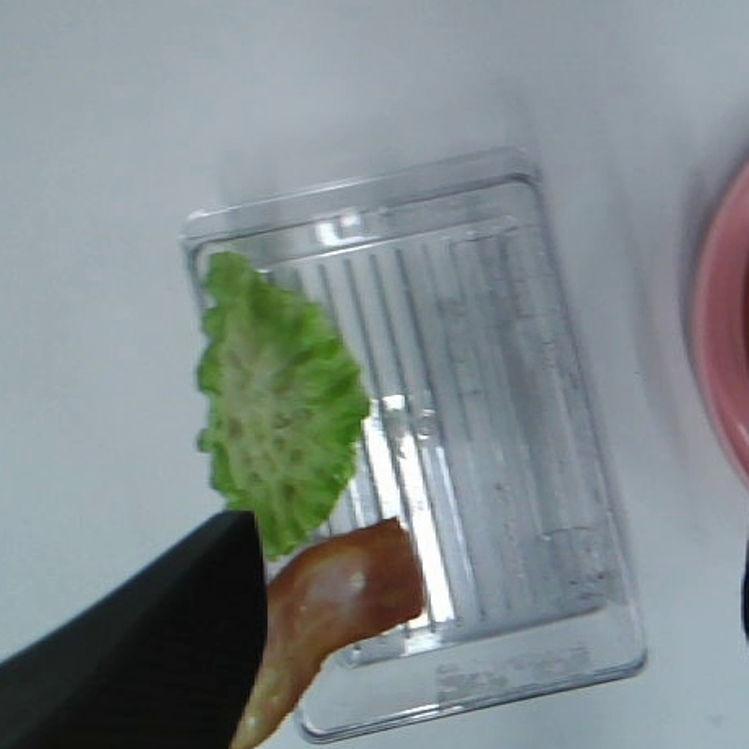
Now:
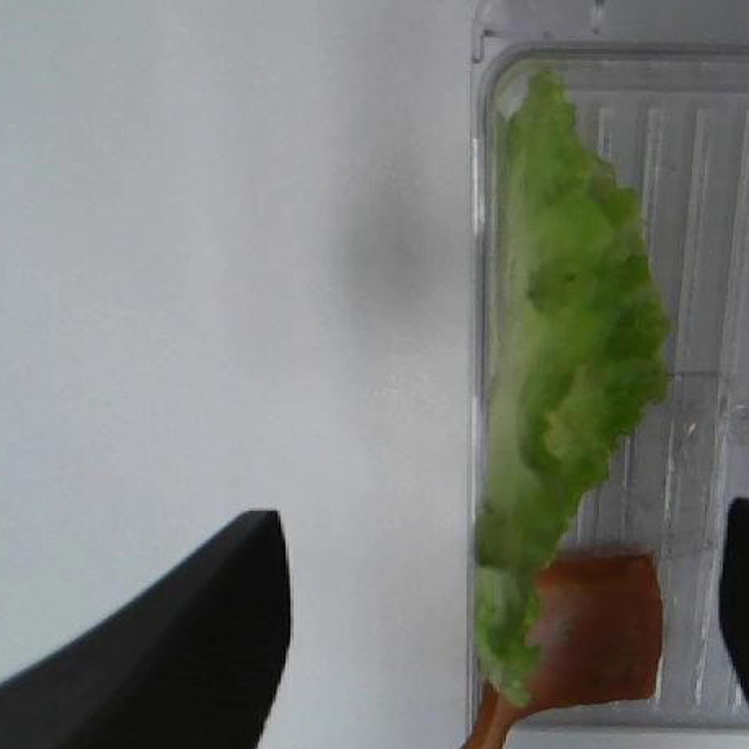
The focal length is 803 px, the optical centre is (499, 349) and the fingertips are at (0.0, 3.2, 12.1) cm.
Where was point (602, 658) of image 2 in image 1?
[384, 595]
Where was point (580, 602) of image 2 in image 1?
[362, 560]
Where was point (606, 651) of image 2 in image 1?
[384, 590]
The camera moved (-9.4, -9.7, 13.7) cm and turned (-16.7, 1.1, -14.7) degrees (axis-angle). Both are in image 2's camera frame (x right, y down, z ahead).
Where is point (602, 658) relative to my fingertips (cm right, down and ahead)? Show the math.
In image 1: (384, 595)
Lens distortion: small
With the camera's turn undone = (384, 595) rotated by (16.7, -1.1, 14.7) degrees = (346, 319)
Parallax in y = 319 - 658 = -339 px
Pixels from centre = 319 - 349 = -30 px
Depth = (focal length * move down - pixels from centre * move ahead) / parallax = (803 * (-9.7) - (-30) * 13.7) / (-339) = (-7789.1 - (-411)) / (-339) = -7378.1 / (-339) = 21.8 cm
Right of the camera = (x - centre x) * depth / focal length = (602 - 499) * 21.8 / 803 = 2.8 cm
Down from the camera = (y - centre y) * depth / focal length = (658 - 349) * 21.8 / 803 = 8.4 cm
From the fingertips = (right, down, depth) - fingertips = (2.8, 8.4, 21.8) - (0.0, 3.2, 12.1) = (2.8, 5.2, 9.7) cm
Between the fingers? no
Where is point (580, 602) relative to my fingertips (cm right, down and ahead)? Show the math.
In image 1: (362, 560)
Lens distortion: small
With the camera's turn undone = (362, 560) rotated by (16.7, -1.1, 14.7) degrees = (331, 282)
Parallax in y = 282 - 602 = -320 px
Pixels from centre = 282 - 349 = -67 px
Depth = (focal length * move down - pixels from centre * move ahead) / parallax = (803 * (-9.7) - (-67) * 13.7) / (-320) = (-7789.1 - (-917.9)) / (-320) = -6871.2 / (-320) = 21.5 cm
Right of the camera = (x - centre x) * depth / focal length = (580 - 499) * 21.5 / 803 = 2.2 cm
Down from the camera = (y - centre y) * depth / focal length = (602 - 349) * 21.5 / 803 = 6.8 cm
From the fingertips = (right, down, depth) - fingertips = (2.2, 6.8, 21.5) - (0.0, 3.2, 12.1) = (2.2, 3.6, 9.4) cm
Between the fingers? no
